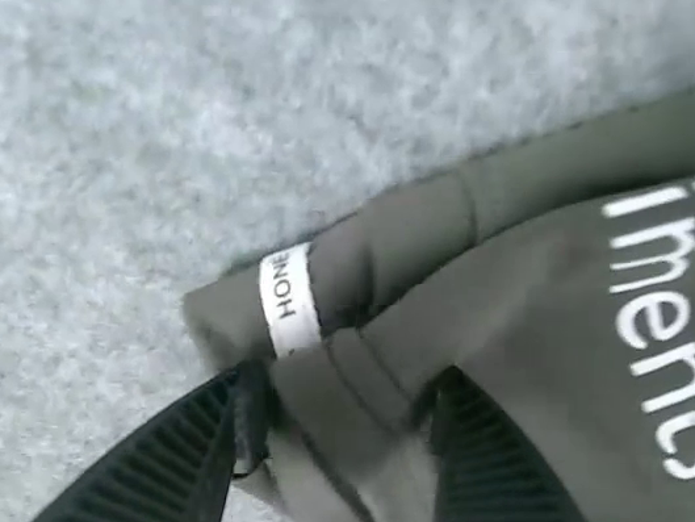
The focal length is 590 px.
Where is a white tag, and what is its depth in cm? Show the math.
Position in the image: (287, 297)
Edges: (282, 251), (295, 349)
Apparent size = √((295 − 282)² + (349 − 251)²) = 99 px
True size ≈ 2.2 cm
Distance = focal length × true size ÷ apparent size = 590 × 2.2 ÷ 99 = 13.1 cm
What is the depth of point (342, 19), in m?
0.11
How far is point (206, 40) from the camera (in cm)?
11.1
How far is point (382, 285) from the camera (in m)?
0.12
